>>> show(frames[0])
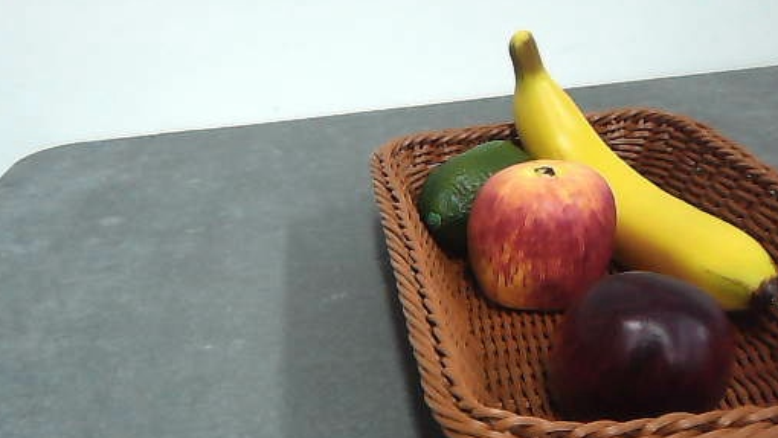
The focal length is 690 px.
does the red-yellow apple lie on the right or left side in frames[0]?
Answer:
right
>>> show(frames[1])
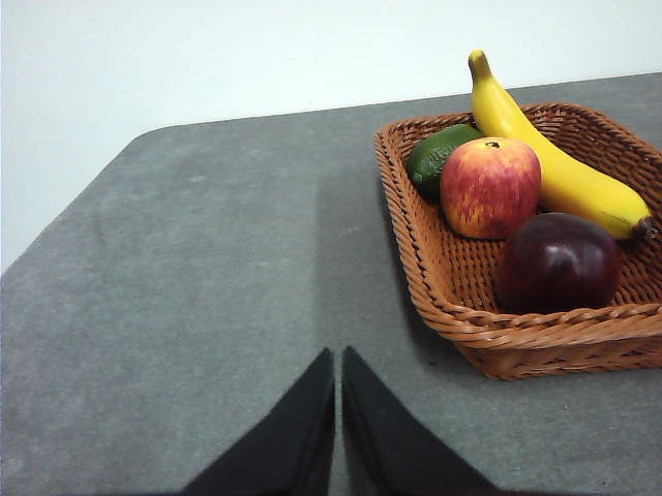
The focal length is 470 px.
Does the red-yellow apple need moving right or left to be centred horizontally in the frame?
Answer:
left
